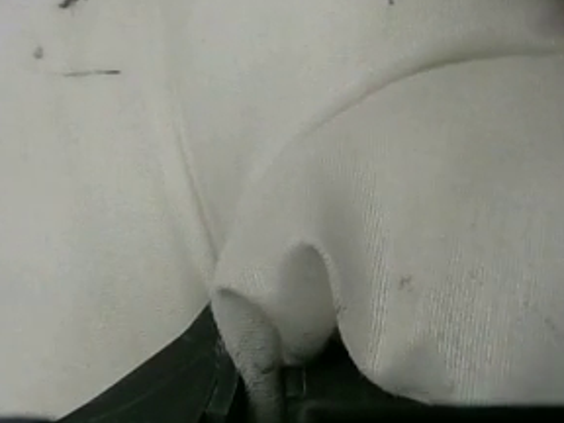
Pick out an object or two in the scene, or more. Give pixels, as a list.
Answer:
- pillow (169, 100)

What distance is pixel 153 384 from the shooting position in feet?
0.300

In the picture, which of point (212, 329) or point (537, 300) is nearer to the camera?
point (537, 300)

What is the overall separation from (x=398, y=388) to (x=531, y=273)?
19 mm

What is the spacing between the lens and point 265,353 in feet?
0.312

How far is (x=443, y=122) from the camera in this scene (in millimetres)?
89

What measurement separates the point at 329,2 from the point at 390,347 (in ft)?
0.166

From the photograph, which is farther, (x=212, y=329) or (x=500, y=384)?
(x=212, y=329)

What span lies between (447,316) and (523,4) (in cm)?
3.9

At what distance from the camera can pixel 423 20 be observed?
9.6 cm

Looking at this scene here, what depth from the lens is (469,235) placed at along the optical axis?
0.082 metres

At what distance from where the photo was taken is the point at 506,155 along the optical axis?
84mm

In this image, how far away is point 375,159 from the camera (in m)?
0.091

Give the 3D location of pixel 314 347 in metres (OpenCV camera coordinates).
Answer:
(0.004, 0.018, 0.099)

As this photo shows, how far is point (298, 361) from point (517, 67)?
4.5cm

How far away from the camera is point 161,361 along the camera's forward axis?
0.100 meters

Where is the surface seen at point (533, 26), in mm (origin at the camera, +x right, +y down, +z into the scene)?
(30, -22, 89)
